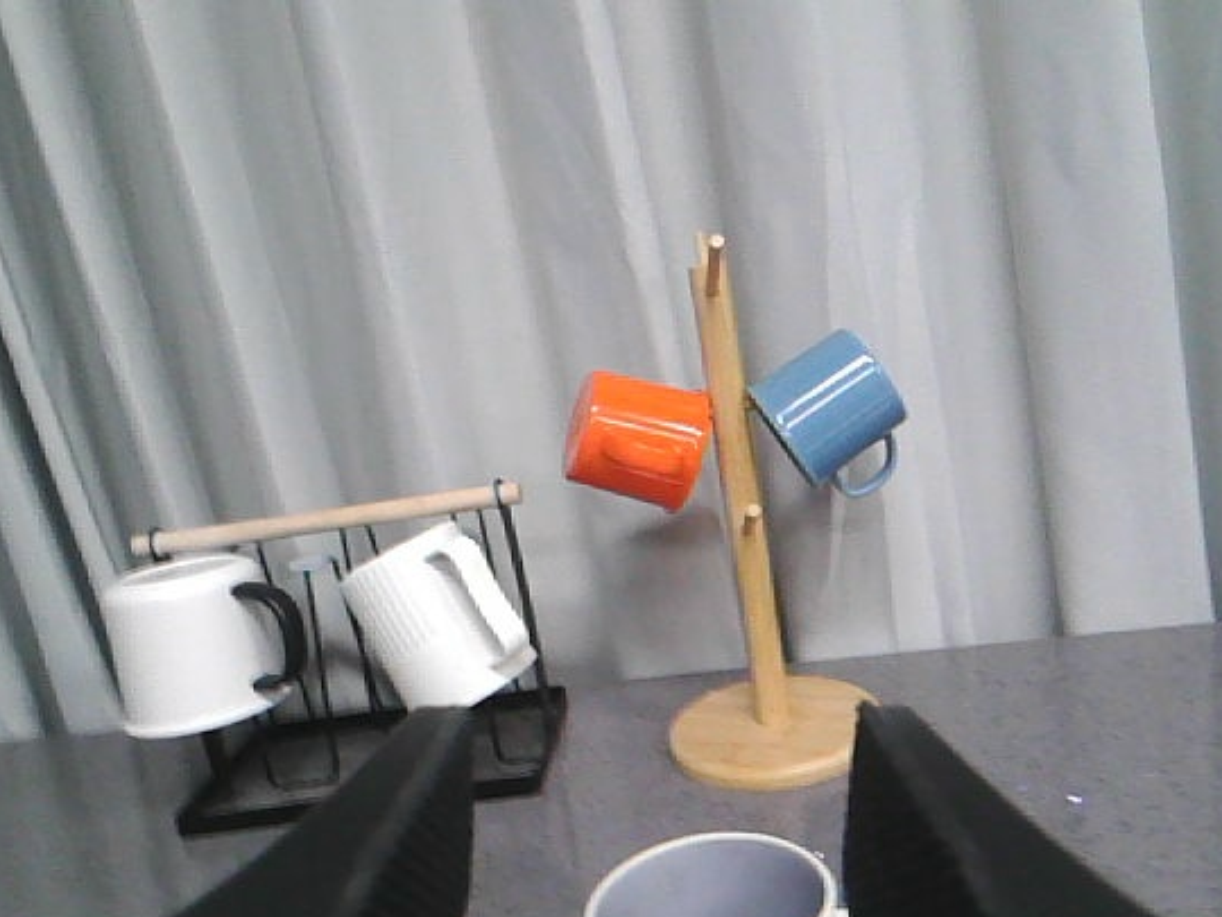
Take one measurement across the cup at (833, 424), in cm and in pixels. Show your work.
Real size ≈ 7.0 cm
Opposite edges: (789, 454), (892, 384)
Size in the image = √((892 − 789)² + (454 − 384)²) = 125 px
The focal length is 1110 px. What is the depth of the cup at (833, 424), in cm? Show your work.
Distance from the camera = focal length × real size / size in the image = 1110 × 7.0 / 125 = 62.2 cm
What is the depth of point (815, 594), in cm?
79.0
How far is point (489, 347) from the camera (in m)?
0.764
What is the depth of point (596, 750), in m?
0.716
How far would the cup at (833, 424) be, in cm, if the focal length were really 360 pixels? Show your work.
Distance from the camera = focal length × real size / size in the image = 360 × 7.0 / 125 = 20.2 cm
